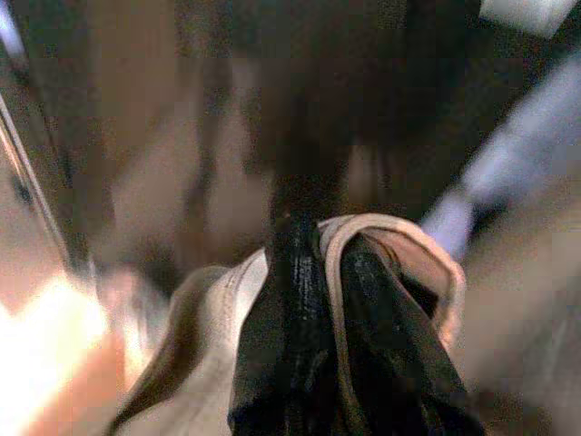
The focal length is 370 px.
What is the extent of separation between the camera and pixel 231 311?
0.120m

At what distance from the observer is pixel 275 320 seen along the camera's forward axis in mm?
64

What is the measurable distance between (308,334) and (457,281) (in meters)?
0.053

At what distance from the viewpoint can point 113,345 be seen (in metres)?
0.703

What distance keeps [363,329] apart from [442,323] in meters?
0.037

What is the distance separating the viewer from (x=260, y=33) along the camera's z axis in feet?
1.074

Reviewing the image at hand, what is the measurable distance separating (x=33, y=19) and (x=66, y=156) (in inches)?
7.83

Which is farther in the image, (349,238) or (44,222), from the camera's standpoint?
(44,222)

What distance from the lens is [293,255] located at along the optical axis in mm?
74

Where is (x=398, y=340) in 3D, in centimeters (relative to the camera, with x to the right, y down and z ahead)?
(1.8, 2.1, 6.1)

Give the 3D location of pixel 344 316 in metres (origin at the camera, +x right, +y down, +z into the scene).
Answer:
(0.010, 0.019, 0.068)

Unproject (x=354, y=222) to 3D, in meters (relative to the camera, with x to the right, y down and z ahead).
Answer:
(0.015, 0.002, 0.085)

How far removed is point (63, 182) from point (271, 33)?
453 millimetres

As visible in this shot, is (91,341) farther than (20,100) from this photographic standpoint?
Yes

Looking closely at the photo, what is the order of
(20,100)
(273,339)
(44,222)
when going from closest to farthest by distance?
(273,339) → (20,100) → (44,222)

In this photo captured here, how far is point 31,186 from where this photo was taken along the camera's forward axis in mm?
588

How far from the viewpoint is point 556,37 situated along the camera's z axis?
0.275m

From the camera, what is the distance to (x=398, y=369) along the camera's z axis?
0.058m

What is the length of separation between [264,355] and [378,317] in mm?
21

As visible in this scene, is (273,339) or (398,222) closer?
(273,339)

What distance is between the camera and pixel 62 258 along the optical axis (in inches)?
29.82

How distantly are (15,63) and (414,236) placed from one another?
0.538 m

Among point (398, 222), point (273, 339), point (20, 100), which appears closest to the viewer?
point (273, 339)
